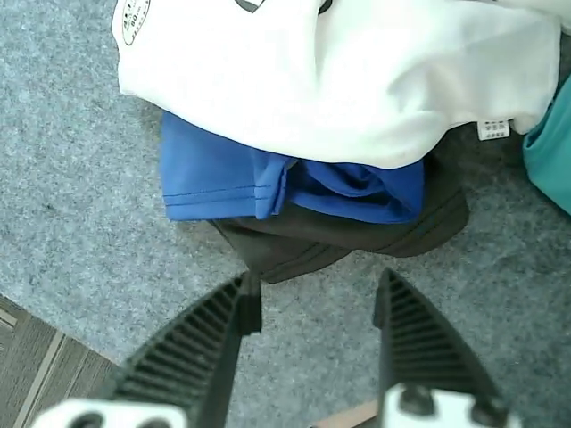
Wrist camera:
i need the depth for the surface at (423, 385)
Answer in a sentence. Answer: The surface at (423, 385) lies at roughly 8.1cm from the camera.
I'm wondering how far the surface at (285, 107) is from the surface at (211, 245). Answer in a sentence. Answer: The surface at (211, 245) and the surface at (285, 107) are 11.1cm apart.
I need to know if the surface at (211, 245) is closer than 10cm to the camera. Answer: No.
